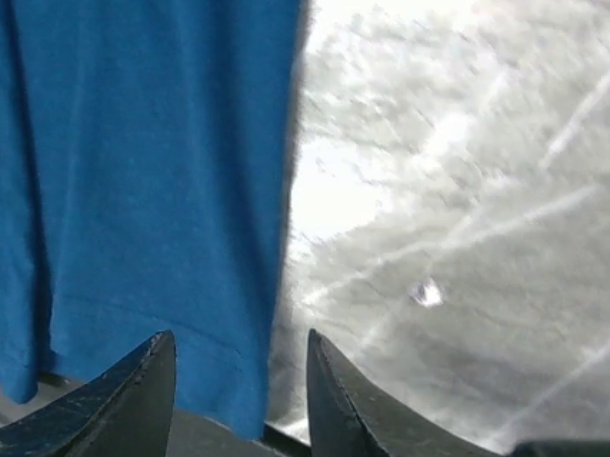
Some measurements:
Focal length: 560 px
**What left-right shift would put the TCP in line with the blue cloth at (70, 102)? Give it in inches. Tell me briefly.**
2.7 in to the left, roughly.

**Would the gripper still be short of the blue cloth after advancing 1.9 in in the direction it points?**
Yes.

